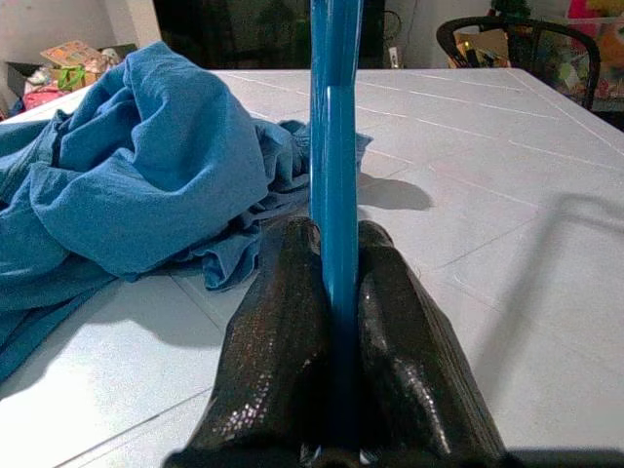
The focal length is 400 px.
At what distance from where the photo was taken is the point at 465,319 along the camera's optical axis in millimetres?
181

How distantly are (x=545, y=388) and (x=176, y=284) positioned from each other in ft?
0.56

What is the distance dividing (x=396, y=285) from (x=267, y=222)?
0.605 ft

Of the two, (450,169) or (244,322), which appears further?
(450,169)

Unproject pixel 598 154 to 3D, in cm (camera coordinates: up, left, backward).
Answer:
(6.7, -24.3, -33.6)

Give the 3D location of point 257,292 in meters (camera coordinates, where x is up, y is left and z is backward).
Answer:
(-0.010, 0.009, -0.067)

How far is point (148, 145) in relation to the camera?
0.652ft

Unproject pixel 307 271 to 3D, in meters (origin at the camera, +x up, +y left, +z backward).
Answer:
(-0.007, 0.001, -0.069)

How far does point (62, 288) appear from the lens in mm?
207

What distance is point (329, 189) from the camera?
0.243 ft

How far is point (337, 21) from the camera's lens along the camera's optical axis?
0.08 m

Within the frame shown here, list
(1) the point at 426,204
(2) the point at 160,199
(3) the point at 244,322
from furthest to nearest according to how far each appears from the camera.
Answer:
(1) the point at 426,204, (2) the point at 160,199, (3) the point at 244,322

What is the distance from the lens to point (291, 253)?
0.07m

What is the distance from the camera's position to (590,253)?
0.716ft

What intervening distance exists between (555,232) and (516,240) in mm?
27

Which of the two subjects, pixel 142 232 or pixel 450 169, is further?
pixel 450 169

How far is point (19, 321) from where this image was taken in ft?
0.64

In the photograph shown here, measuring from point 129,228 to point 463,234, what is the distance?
18.8 centimetres

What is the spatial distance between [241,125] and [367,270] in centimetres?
16.7

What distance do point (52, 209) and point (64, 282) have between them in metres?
0.04

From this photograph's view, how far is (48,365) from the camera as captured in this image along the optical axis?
0.17m

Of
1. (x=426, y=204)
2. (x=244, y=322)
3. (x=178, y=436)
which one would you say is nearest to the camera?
(x=244, y=322)

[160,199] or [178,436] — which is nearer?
[178,436]
